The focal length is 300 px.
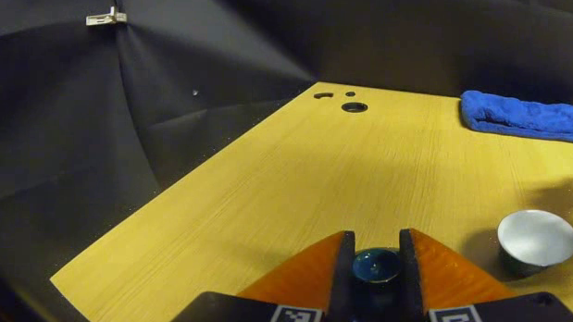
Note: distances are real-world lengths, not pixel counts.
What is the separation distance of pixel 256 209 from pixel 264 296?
0.24 meters

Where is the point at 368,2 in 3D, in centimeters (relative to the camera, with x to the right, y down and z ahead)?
(15.1, -35.8, 49.4)

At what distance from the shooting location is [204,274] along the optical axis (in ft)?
0.84

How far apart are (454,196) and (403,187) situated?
0.221ft

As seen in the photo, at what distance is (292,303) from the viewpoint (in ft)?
0.31

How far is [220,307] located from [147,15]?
724 millimetres

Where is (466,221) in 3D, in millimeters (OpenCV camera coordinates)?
(189, 86, 280)

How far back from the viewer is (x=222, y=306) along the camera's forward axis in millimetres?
85

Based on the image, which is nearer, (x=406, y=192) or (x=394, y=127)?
(x=406, y=192)

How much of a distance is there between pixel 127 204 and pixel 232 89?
1.554 ft

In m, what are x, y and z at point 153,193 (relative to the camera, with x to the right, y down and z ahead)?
(-0.379, 0.120, 0.778)

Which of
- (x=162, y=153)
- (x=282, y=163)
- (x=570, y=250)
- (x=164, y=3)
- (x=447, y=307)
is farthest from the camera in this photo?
(x=162, y=153)

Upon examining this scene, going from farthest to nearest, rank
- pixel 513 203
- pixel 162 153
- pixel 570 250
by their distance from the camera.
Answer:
pixel 162 153 → pixel 513 203 → pixel 570 250

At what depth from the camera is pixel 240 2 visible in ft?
2.01

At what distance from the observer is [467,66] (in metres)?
0.50

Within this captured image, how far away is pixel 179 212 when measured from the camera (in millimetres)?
334

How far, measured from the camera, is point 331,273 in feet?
0.37

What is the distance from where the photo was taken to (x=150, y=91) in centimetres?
67.2

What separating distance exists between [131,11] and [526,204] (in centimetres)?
85.5

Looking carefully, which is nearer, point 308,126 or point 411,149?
point 411,149

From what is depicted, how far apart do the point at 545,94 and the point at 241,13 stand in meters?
0.76

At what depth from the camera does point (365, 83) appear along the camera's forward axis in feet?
2.16

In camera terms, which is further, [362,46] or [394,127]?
[362,46]
